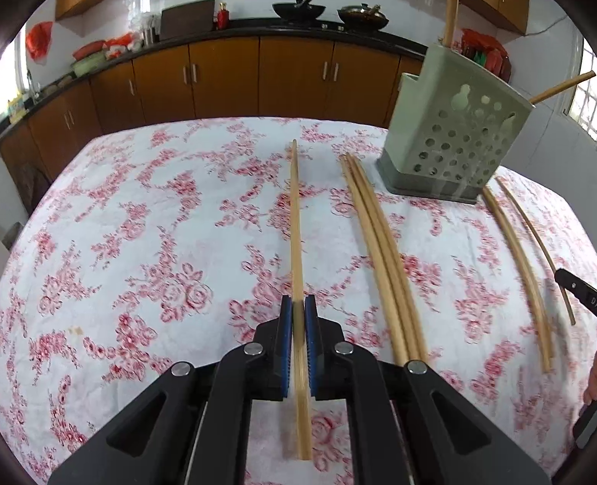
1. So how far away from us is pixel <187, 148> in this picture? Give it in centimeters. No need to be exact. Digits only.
23
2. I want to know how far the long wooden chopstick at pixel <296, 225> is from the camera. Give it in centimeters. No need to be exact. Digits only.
16
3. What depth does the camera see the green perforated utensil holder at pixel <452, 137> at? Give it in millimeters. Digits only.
155
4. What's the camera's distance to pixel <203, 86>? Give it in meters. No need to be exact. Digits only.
1.02
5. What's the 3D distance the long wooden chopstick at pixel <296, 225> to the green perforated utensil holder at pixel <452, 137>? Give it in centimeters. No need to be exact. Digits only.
15
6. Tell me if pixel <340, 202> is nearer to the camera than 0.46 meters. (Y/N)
Y
